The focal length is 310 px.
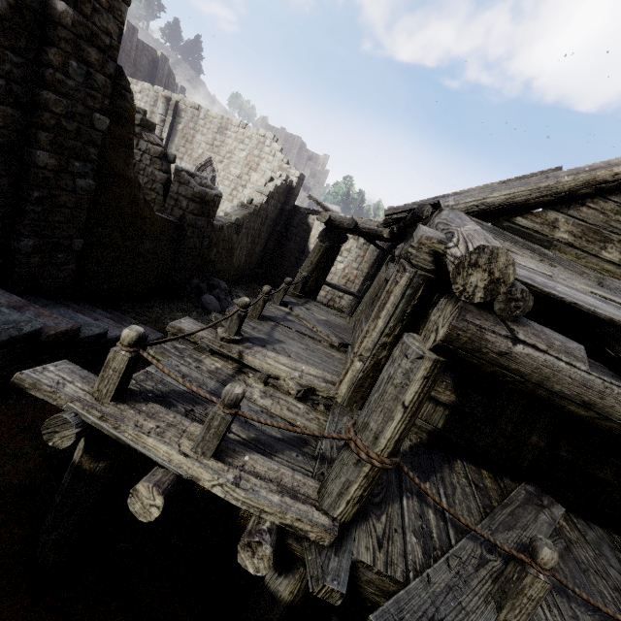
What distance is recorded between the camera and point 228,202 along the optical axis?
21344mm

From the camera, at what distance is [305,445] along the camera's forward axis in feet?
12.3

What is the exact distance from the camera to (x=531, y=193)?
4203 mm

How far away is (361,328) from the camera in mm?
5594

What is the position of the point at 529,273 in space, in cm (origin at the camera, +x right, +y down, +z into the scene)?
(203, -35, 288)

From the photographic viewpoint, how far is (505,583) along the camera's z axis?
8.60ft

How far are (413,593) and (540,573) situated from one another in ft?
3.36

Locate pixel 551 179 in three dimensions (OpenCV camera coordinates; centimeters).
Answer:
(322, -176, 415)

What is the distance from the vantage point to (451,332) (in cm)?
237

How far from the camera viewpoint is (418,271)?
4.22 m

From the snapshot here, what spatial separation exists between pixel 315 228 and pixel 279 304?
1445 cm

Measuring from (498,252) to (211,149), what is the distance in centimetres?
2292

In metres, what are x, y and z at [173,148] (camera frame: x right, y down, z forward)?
(-9.53, -11.22, 21.56)

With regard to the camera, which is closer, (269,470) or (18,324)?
(269,470)

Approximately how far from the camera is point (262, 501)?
2.59 metres

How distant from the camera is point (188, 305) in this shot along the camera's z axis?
1234cm

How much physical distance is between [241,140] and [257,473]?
22.0 m

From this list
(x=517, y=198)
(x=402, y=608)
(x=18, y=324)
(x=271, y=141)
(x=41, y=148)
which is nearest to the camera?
(x=402, y=608)

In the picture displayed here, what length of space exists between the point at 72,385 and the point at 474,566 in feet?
13.7

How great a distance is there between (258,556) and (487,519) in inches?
103

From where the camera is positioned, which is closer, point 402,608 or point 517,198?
point 402,608

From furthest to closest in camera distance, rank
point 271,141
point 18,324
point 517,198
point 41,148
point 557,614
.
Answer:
point 271,141 → point 41,148 → point 18,324 → point 517,198 → point 557,614

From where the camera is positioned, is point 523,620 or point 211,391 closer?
point 523,620
